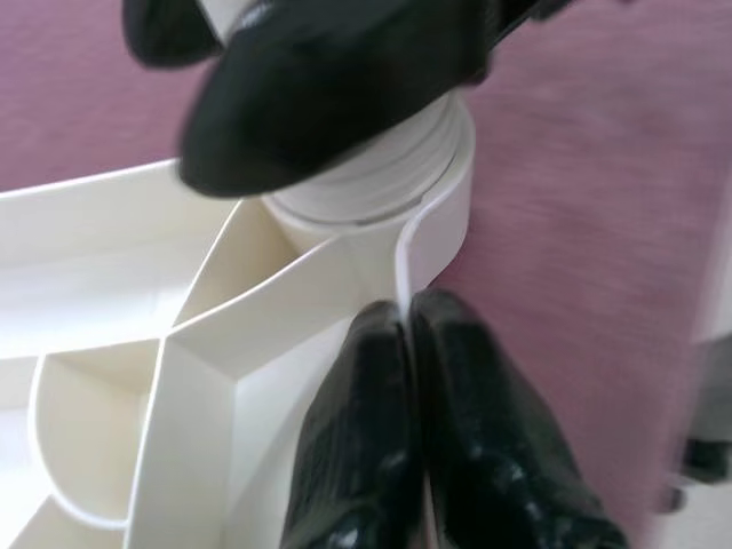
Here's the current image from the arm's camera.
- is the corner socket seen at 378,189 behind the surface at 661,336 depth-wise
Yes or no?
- No
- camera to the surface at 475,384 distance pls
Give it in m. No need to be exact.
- The surface at 475,384 sits about 0.06 m away.
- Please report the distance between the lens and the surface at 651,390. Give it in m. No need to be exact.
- Estimated at 0.13 m.
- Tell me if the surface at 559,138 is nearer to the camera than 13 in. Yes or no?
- Yes
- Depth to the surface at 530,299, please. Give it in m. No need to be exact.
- The camera is 0.15 m from the surface at 530,299.
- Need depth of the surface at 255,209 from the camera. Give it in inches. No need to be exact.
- Depth: 6 in.
